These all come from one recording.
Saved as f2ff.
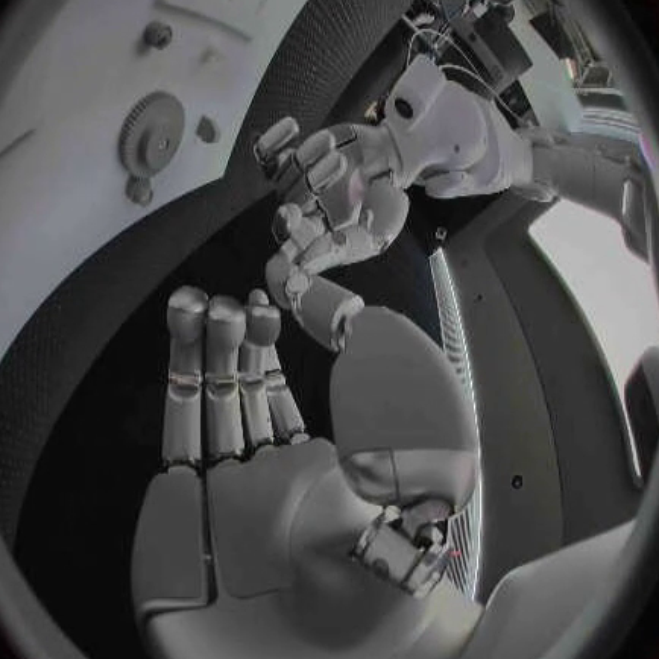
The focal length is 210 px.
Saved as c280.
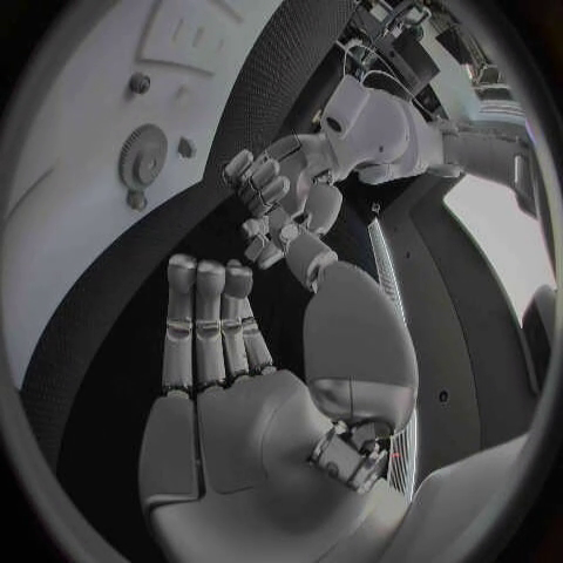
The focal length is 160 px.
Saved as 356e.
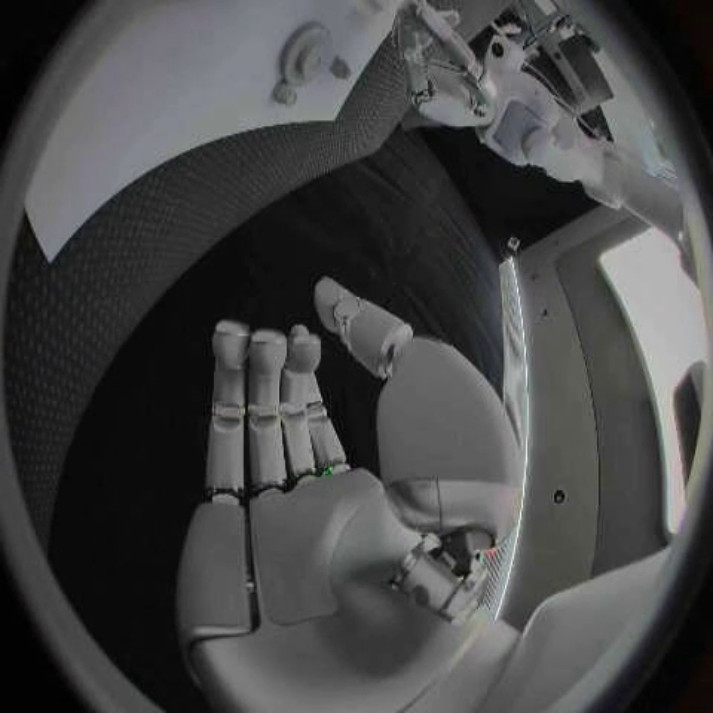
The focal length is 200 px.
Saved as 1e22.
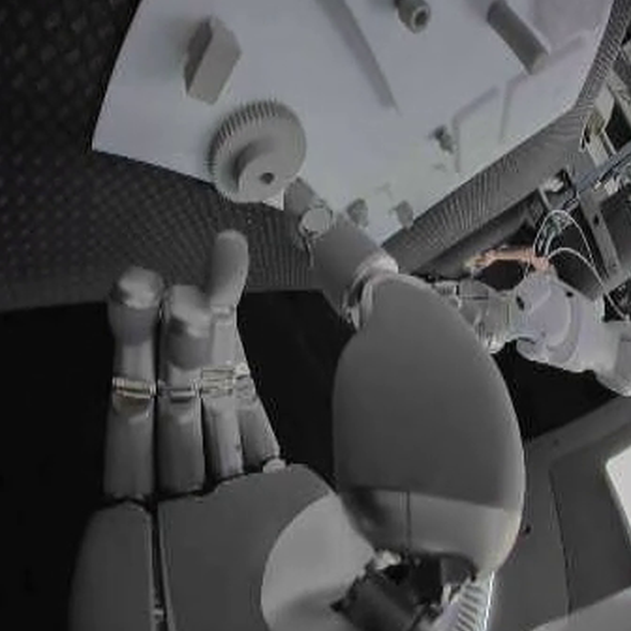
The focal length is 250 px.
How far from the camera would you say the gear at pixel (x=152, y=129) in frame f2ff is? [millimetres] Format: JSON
{"answer_mm": 81}
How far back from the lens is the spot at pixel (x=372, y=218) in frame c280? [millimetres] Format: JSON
{"answer_mm": 2484}
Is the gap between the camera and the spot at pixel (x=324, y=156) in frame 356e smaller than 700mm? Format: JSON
{"answer": true}
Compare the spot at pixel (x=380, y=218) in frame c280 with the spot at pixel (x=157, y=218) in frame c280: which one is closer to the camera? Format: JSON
{"answer": "spot at pixel (x=157, y=218) in frame c280"}
